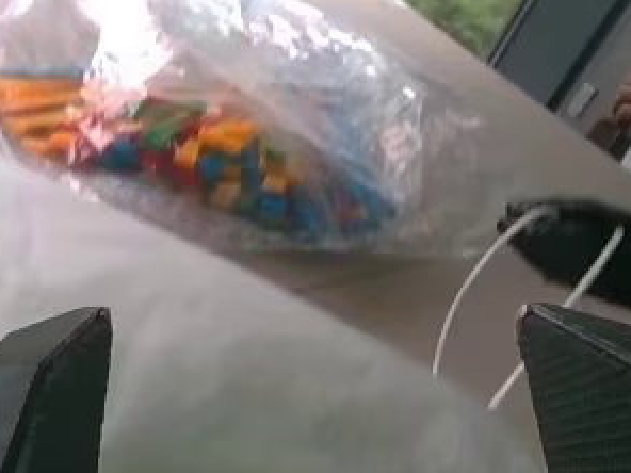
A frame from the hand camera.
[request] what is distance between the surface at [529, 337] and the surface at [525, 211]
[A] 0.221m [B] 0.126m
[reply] A
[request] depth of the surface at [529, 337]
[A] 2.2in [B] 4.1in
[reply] B
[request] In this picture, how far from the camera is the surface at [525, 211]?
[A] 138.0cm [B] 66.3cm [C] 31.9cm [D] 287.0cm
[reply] C
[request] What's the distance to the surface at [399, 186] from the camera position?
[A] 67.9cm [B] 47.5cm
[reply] B
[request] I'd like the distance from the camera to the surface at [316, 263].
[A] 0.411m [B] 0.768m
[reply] A
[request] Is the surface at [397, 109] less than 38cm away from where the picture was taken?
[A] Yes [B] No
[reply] B
